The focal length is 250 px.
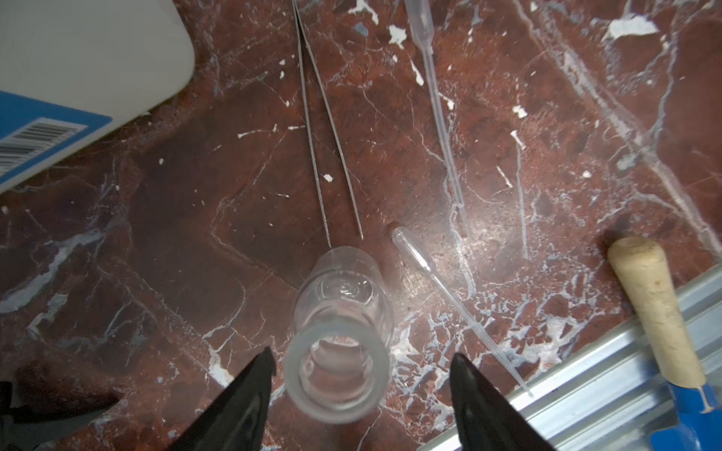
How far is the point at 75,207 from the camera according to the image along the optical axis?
0.15 m

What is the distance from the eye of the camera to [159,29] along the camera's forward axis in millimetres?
110

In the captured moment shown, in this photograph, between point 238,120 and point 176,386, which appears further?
point 176,386

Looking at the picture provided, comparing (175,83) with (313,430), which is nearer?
(175,83)

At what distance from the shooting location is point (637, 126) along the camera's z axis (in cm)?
15.0

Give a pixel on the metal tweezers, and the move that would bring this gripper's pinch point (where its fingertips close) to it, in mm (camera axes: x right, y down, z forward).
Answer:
[335, 134], offset (-13, -98, 47)

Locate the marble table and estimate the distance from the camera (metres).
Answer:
(156, 234), 0.154 metres

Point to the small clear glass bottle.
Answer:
(339, 312)

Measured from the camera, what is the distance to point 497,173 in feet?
0.50

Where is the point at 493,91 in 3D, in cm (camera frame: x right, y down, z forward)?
(7.7, -7.2, 14.6)

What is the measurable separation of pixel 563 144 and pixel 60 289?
12.54 inches

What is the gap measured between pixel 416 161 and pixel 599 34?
12.2cm

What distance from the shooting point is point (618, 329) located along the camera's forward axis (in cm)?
16.7

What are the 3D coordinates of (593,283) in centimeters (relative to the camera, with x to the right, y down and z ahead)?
(15.1, 3.5, 16.3)

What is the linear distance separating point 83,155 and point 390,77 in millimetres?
183

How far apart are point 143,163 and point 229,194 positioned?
0.05 m

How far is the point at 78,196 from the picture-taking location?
150 millimetres

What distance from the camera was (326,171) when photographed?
0.15 meters

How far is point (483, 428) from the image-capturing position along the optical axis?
6.9 centimetres
